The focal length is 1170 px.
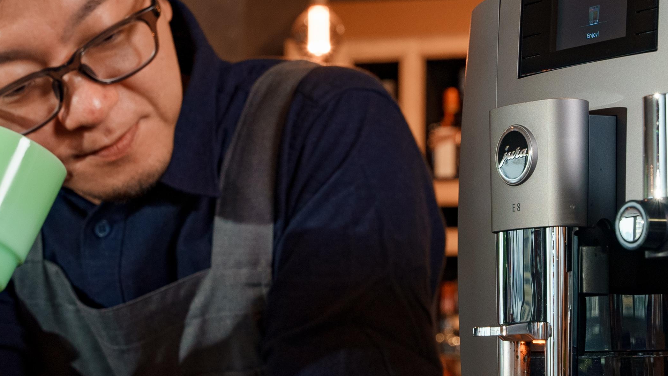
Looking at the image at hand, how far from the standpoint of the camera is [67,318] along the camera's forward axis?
119 centimetres

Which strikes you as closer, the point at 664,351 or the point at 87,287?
the point at 664,351

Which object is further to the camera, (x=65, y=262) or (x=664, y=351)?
(x=65, y=262)

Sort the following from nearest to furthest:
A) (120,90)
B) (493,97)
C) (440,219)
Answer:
(493,97), (120,90), (440,219)

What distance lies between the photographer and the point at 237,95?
3.88ft

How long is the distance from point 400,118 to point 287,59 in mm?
229

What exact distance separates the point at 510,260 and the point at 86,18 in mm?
525

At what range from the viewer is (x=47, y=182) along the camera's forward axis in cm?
78

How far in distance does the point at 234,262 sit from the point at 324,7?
1.99 meters

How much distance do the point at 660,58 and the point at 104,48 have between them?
55 cm

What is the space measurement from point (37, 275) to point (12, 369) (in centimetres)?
10

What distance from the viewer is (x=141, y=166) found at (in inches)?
42.9

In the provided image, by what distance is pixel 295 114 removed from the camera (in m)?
1.13

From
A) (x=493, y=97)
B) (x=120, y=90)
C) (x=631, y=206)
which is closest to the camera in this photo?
(x=631, y=206)

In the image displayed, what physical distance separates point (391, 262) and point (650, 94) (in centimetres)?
47

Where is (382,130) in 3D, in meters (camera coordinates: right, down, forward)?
(0.05, -0.05, 1.12)

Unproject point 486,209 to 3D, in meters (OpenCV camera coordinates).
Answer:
(0.10, 0.01, 0.73)

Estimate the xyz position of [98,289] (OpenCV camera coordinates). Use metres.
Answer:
(-0.23, 0.10, 1.16)

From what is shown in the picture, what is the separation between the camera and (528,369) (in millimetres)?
648

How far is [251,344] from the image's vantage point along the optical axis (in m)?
1.13

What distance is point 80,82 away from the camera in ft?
3.34

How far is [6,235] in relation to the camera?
0.75 m

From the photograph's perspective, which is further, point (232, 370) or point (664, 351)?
point (232, 370)
